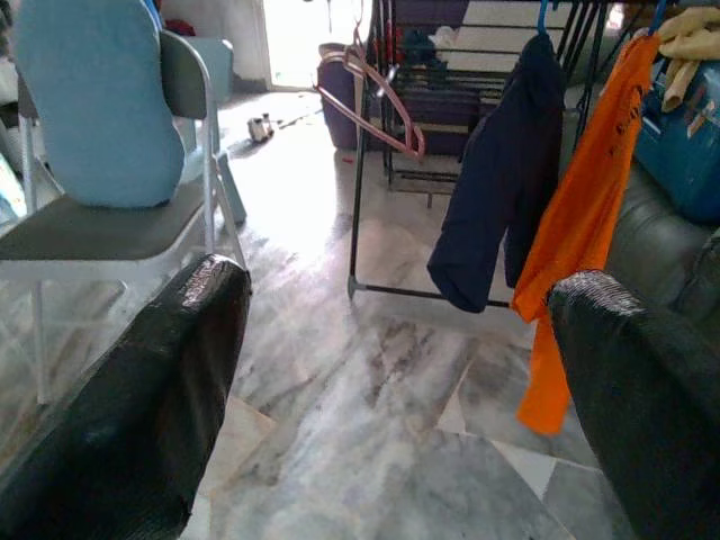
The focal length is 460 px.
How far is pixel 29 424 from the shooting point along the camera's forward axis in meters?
1.010

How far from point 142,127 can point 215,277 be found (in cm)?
97.6

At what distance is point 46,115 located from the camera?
0.911 meters

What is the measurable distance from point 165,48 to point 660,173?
1096 millimetres

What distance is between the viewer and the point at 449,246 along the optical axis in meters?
0.632

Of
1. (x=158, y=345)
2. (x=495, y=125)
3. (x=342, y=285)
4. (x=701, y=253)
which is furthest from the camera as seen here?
(x=342, y=285)

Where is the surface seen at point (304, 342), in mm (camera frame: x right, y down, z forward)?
(-151, 204, 1215)

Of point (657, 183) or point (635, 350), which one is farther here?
point (657, 183)

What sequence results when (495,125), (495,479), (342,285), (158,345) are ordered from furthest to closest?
(342,285), (495,479), (495,125), (158,345)

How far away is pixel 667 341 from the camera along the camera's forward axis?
0.068 m

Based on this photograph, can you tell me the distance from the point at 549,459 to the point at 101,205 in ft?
3.589

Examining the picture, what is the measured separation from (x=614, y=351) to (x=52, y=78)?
3.652ft

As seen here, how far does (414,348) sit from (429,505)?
41.4 cm

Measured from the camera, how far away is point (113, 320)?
50.05 inches

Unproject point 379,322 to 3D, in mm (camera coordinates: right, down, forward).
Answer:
(53, 158, 1284)

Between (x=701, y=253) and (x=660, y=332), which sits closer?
(x=660, y=332)

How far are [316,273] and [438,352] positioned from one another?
1.575 ft

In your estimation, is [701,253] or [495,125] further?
[701,253]

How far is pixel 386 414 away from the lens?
40.69 inches

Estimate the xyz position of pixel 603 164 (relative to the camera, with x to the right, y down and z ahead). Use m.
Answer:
(0.337, -0.141, 0.628)

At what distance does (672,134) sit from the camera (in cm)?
94.4

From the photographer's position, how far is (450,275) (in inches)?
25.53

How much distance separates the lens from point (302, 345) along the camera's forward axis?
47.53 inches
